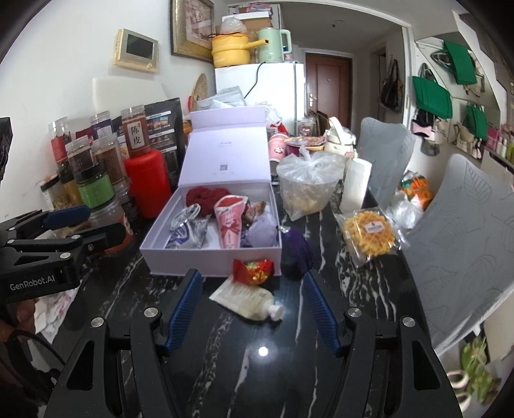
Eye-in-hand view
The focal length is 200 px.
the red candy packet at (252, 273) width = 3 cm
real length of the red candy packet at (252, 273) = 6 cm
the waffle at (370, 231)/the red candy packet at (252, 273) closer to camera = the red candy packet
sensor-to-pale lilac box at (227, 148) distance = 49 cm
